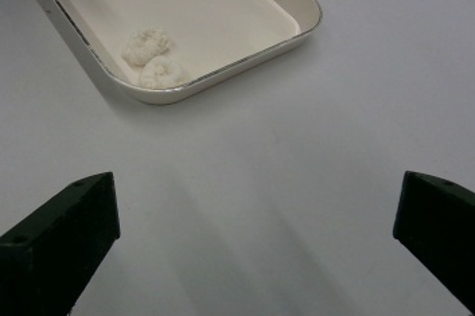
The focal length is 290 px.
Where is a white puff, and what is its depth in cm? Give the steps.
Pixel: (148, 43)
Opposite edges: (125, 58), (165, 34)
Size in the image = √((165 - 125)² + (58 - 34)²) = 47 px
True size ≈ 2.7 cm
Distance = focal length · true size / size in the image = 290 · 2.7 / 47 = 16.7 cm
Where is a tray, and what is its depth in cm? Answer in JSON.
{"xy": [229, 34], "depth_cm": 19.4}
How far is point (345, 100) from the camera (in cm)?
18.4
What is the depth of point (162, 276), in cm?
11.9
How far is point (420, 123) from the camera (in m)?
0.185
